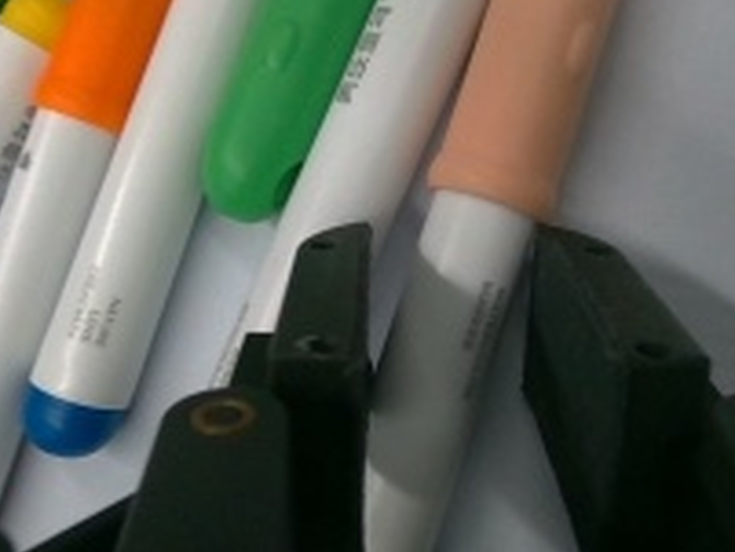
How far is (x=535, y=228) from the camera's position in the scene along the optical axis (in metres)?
0.11

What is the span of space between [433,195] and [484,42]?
24 millimetres

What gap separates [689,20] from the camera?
10.9 centimetres

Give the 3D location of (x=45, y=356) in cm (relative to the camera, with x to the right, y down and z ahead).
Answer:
(-5.0, 1.2, 12.4)

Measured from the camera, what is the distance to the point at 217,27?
0.396ft

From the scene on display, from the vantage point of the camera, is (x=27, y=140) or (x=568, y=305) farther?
(x=27, y=140)

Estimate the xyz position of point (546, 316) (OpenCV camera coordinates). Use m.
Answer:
(0.020, 0.004, 0.088)

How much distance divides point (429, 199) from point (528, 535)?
49 mm

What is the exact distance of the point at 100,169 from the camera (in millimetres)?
127

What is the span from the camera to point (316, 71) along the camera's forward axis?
115mm

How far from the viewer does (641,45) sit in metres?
0.11

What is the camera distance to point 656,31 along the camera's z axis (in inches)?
4.35

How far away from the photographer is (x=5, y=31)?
13.1cm

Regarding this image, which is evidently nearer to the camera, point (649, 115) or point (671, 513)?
point (671, 513)

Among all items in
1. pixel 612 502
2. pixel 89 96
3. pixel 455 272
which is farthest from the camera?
pixel 89 96

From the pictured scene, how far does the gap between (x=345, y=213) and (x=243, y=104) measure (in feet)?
0.09
